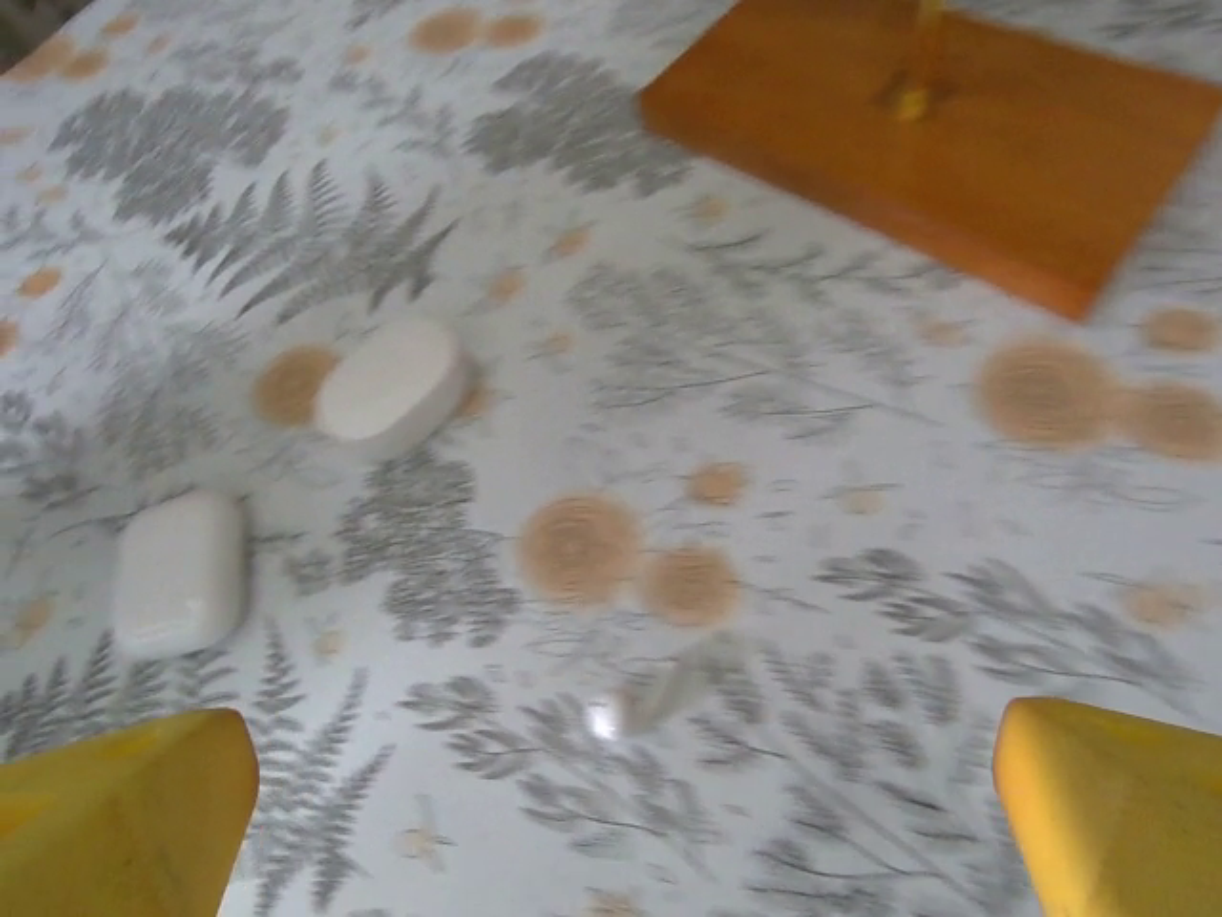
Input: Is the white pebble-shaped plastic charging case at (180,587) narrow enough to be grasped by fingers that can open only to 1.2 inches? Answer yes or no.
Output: no
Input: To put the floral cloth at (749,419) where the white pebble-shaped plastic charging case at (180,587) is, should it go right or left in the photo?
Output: left
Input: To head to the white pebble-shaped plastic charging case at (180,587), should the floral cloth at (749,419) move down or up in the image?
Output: down
